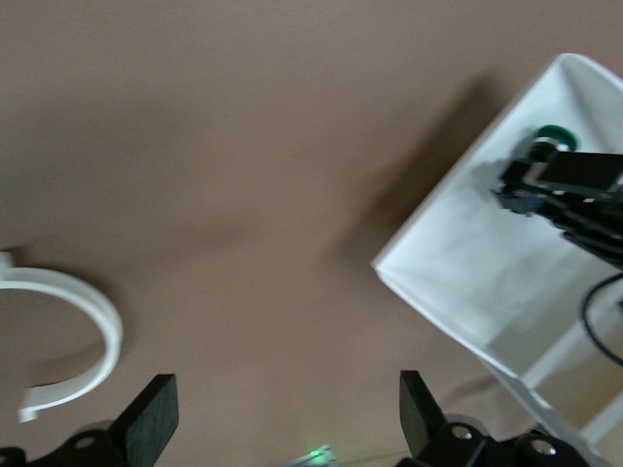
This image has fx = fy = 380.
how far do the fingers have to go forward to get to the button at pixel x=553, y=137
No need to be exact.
21cm

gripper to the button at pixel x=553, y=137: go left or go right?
right

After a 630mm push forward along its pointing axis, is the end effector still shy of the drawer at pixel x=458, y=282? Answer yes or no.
no

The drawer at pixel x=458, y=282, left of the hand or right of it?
right

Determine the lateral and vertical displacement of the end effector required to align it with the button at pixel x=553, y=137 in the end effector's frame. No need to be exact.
right: 24cm / up: 14cm

